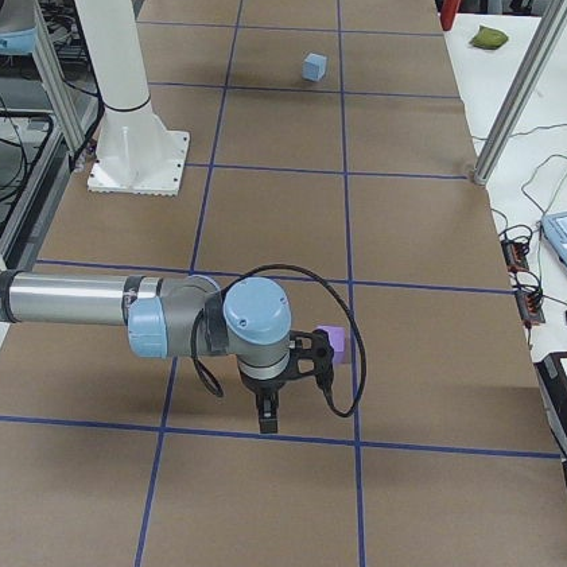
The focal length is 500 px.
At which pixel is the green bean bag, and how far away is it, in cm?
(489, 38), 203.6 cm
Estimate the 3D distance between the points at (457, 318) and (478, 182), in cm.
47.5
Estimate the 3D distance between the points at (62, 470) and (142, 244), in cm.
58.1
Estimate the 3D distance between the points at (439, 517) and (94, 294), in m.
0.738
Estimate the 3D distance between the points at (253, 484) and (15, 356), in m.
0.603
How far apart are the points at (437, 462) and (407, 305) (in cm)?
37.3
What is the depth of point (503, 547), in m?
0.895
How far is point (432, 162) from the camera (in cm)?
149.0
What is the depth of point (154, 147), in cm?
139.8
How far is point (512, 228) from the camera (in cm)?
148.2
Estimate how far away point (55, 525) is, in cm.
91.4
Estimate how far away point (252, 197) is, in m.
1.399
